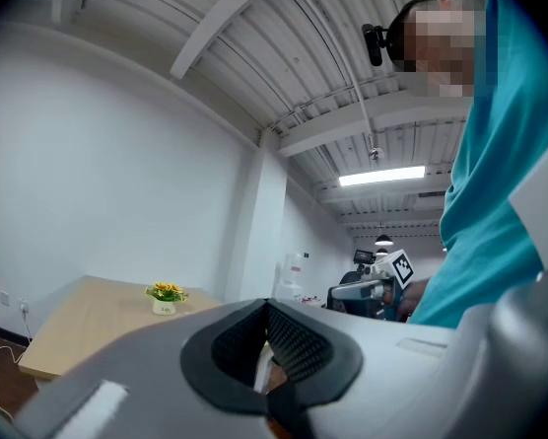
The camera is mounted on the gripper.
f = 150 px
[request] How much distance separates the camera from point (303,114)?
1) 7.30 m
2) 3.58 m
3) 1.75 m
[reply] 3
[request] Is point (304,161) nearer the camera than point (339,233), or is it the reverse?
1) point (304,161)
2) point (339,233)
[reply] 1
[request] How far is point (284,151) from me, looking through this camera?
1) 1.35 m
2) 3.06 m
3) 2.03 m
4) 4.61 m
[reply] 3
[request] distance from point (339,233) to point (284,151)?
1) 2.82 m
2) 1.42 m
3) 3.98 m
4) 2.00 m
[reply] 3
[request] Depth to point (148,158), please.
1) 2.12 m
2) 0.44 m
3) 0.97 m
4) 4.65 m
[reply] 3
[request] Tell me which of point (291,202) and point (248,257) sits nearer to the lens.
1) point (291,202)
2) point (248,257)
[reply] 2
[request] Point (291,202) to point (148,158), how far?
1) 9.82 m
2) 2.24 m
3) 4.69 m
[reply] 2
